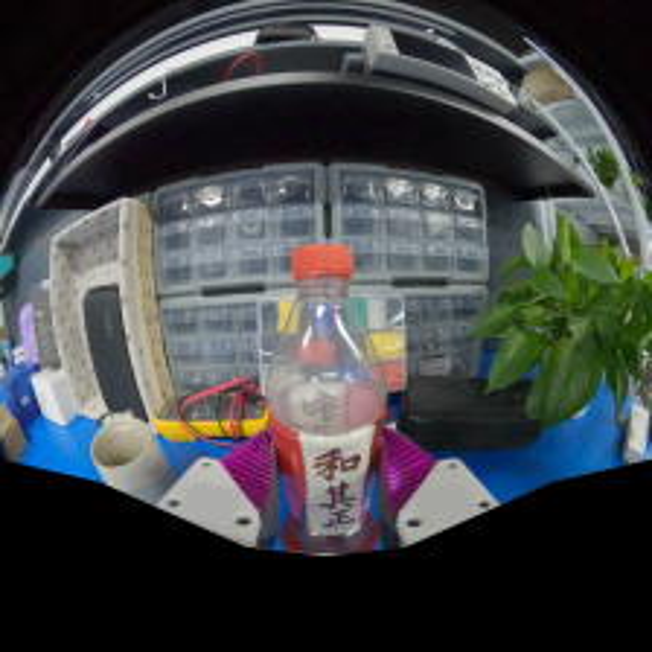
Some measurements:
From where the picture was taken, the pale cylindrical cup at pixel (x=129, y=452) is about 158 mm away.
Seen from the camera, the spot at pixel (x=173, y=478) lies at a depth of 156 mm.
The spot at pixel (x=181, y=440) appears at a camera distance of 282 mm.
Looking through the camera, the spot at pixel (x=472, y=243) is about 359 mm away.
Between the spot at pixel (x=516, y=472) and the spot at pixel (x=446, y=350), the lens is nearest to the spot at pixel (x=516, y=472).
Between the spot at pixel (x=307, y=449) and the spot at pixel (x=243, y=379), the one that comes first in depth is the spot at pixel (x=307, y=449).
